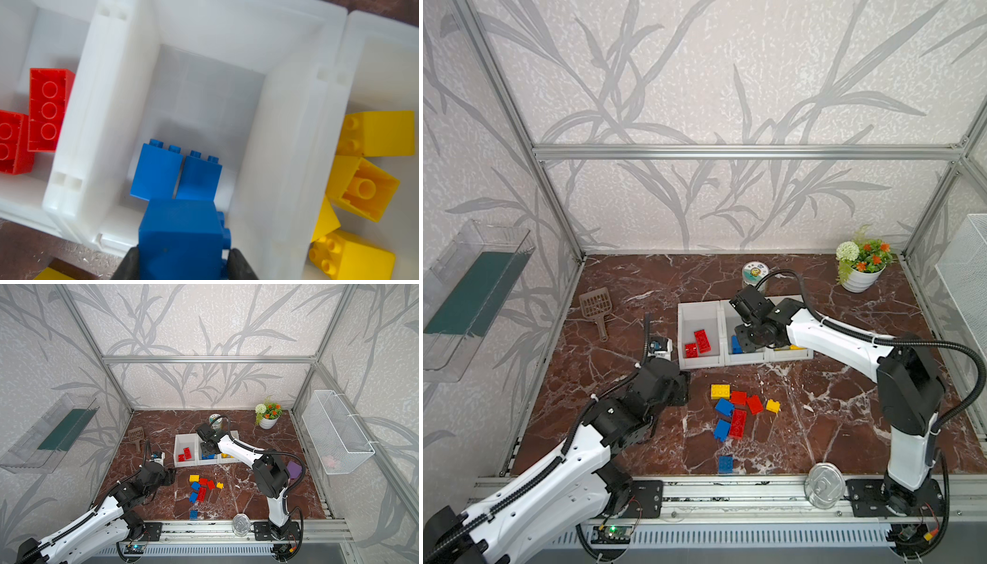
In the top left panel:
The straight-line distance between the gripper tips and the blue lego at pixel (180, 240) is 1.3 centimetres.
